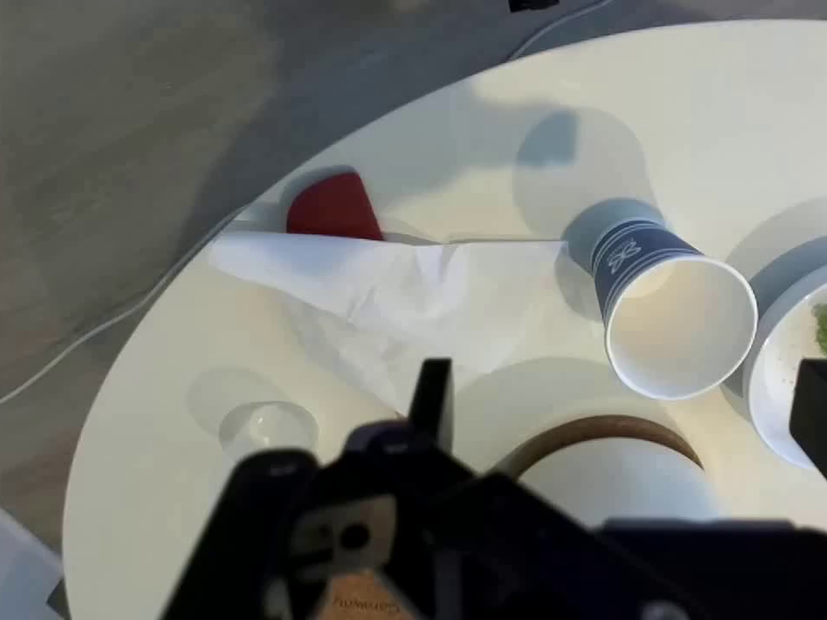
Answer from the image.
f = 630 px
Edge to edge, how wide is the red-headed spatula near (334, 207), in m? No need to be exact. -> approx. 0.05 meters
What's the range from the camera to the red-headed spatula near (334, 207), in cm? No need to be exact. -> approx. 41 centimeters
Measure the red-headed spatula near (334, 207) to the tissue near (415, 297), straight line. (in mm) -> approx. 87 millimeters
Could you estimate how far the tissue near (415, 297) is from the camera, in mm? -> approx. 455 millimeters
